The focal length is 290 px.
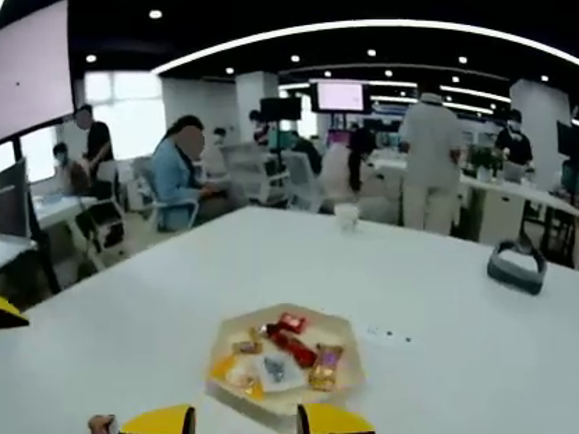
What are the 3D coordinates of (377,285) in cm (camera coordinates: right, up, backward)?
(18.5, -13.5, -57.8)

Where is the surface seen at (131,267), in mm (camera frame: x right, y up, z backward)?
(-405, -121, -673)

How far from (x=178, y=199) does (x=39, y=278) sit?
147.6 centimetres

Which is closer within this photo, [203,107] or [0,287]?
[0,287]

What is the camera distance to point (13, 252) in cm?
52.8

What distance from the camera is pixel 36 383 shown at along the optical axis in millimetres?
265

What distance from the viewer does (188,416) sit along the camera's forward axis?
0.079m

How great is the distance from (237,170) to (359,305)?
2288 millimetres

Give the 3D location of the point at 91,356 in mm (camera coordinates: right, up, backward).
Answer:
(-310, -211, -347)

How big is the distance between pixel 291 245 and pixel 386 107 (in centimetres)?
601.2

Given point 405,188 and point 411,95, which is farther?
point 411,95

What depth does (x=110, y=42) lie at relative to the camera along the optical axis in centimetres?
315.5

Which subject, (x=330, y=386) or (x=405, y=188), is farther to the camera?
(x=405, y=188)

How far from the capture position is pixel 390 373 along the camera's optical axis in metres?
0.343

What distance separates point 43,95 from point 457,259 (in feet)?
3.755

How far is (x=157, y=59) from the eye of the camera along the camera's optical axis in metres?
4.476

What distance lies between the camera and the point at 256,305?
51.0cm

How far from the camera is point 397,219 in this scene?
2.609m

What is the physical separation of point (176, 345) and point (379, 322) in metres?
0.336

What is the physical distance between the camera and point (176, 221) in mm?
1878

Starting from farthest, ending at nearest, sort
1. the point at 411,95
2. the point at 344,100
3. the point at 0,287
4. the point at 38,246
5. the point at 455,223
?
the point at 411,95 > the point at 344,100 > the point at 455,223 > the point at 0,287 > the point at 38,246

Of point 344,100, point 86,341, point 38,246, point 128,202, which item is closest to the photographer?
point 86,341

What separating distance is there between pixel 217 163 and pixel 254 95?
306.1 cm
